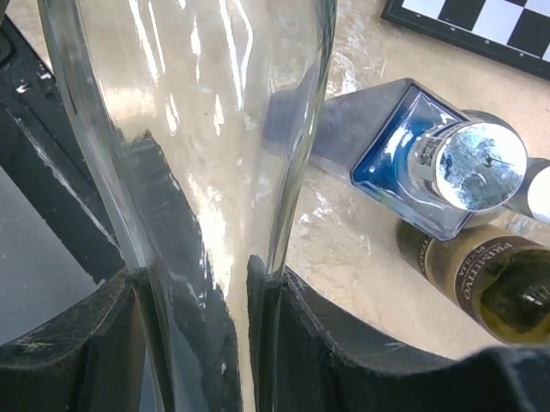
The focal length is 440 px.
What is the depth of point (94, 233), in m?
0.494
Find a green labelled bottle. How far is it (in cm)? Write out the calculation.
Pixel: (514, 283)
Edges: (474, 319), (513, 235)
Apparent size = √((513 - 474)² + (319 - 235)²) = 93 px
Physical size ≈ 6.8 cm
Distance = focal length × physical size / apparent size = 440 × 6.8 / 93 = 32.2 cm
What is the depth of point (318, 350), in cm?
8.0
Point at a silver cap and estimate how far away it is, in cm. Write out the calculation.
Pixel: (469, 154)
Edges: (468, 123), (468, 210)
Apparent size = 210 - 123 = 87 px
Physical size ≈ 3.2 cm
Distance = focal length × physical size / apparent size = 440 × 3.2 / 87 = 16.2 cm
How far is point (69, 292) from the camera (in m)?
0.509
